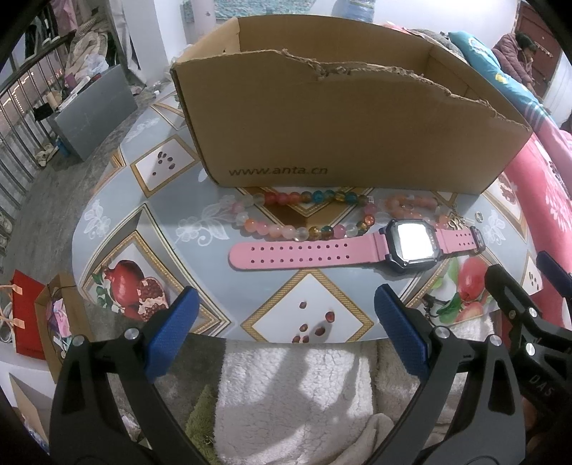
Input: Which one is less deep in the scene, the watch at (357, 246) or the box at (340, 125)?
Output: The box.
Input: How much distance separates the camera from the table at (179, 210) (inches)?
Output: 6.8 inches.
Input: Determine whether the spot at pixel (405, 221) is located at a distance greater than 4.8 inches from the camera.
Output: Yes.
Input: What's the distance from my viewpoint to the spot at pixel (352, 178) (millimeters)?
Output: 170 millimeters.
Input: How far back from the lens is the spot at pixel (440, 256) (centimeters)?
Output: 15.4 centimeters.
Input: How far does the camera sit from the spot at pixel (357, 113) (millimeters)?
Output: 114 millimeters.
